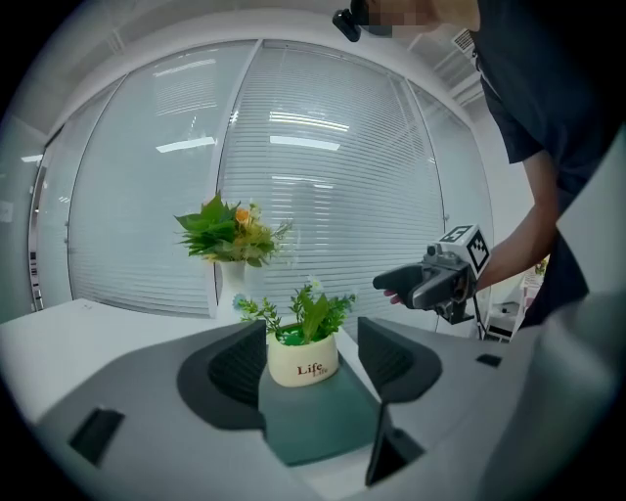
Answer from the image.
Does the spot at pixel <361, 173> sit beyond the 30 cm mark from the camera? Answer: Yes.
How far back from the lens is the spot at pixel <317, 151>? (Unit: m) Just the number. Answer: 0.470
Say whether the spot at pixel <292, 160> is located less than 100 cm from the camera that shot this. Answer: Yes.
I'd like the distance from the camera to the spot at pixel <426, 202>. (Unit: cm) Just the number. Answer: 58.4
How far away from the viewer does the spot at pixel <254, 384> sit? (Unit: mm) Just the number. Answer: 64
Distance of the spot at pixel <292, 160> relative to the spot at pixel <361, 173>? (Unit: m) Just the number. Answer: 0.257
